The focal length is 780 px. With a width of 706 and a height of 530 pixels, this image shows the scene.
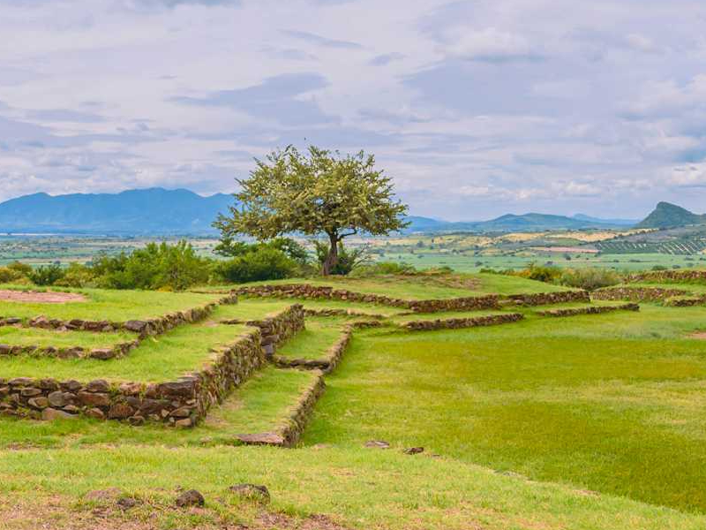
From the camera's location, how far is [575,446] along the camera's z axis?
46.8 feet

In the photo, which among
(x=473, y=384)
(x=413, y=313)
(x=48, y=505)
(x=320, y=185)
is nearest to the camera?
(x=48, y=505)

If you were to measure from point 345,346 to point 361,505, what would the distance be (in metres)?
19.6

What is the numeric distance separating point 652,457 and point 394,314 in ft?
76.8

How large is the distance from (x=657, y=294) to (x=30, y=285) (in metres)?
34.4

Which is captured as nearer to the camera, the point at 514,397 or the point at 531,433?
the point at 531,433

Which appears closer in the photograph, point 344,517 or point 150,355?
point 344,517

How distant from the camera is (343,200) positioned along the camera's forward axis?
46.6 m

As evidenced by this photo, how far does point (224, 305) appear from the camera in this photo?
96.4ft

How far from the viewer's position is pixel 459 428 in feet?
52.7

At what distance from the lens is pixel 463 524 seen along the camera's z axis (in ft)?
28.7

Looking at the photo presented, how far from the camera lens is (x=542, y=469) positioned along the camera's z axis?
13.0 metres

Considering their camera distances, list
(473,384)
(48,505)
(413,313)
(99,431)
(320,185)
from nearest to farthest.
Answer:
(48,505) < (99,431) < (473,384) < (413,313) < (320,185)

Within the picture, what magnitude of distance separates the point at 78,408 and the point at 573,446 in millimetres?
8840

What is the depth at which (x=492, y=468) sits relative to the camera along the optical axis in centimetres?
1292

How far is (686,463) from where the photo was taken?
12995 millimetres

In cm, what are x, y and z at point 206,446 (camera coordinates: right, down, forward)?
(-249, 296, 1321)

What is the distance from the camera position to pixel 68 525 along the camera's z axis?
24.8ft

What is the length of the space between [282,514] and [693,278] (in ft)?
150

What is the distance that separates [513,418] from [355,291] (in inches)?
924

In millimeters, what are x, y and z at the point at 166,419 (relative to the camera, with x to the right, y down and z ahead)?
(-3405, 2709, 14142)

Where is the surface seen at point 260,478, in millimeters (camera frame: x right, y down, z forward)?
(-1238, 2709, 10350)

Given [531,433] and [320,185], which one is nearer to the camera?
[531,433]
